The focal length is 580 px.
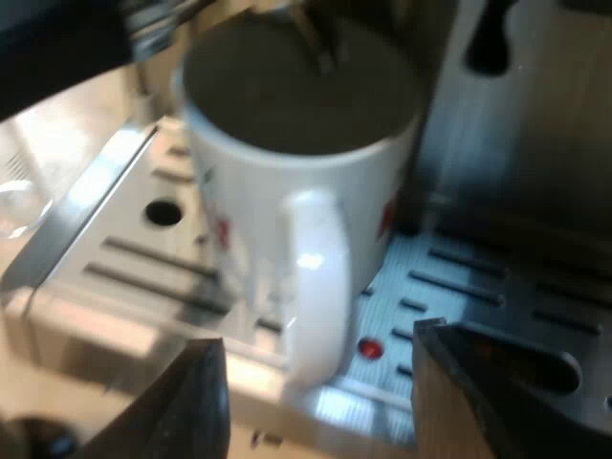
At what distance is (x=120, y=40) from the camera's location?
0.451 feet

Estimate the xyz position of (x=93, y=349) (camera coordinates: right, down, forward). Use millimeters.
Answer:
(-91, 45, 243)

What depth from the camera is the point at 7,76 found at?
12.4 cm

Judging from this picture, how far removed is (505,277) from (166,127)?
0.185m

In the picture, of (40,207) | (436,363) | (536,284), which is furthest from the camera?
(40,207)

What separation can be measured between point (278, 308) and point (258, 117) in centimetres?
8.7

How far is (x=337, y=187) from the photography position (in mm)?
180

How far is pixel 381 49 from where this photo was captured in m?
0.195

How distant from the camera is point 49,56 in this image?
0.129 m

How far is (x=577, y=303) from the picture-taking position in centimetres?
25.9

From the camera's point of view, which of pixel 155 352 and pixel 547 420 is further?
pixel 155 352

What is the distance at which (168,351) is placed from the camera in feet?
0.770

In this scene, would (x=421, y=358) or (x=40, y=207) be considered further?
(x=40, y=207)

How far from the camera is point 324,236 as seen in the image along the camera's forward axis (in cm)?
17.0

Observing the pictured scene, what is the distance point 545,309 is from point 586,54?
4.28 inches

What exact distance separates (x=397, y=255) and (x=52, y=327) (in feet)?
0.496

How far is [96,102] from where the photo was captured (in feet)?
1.299

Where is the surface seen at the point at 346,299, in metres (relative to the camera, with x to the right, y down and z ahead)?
(0.009, 0.017, 0.169)

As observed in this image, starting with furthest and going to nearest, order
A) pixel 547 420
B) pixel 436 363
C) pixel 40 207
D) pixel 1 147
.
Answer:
pixel 40 207, pixel 1 147, pixel 436 363, pixel 547 420

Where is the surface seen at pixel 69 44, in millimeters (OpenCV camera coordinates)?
(-54, -43, 130)

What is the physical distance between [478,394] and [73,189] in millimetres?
241

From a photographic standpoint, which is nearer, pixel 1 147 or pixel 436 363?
pixel 436 363

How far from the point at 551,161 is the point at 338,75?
11.0 centimetres
